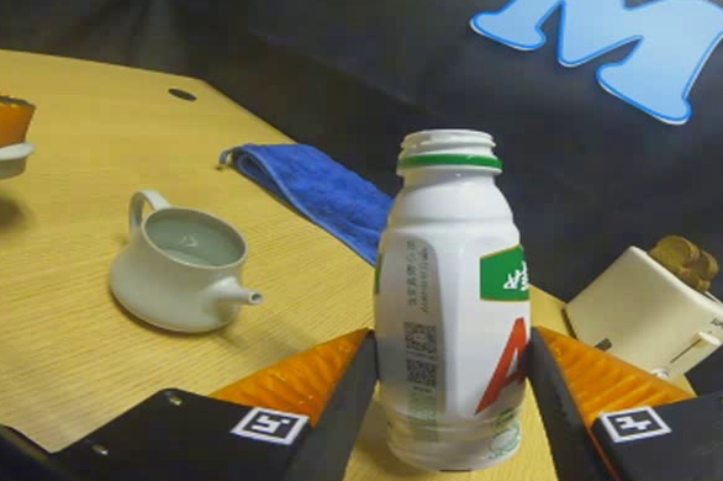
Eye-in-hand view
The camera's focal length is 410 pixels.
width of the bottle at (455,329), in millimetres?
Approx. 52 mm

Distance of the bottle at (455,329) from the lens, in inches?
Approx. 4.8 in

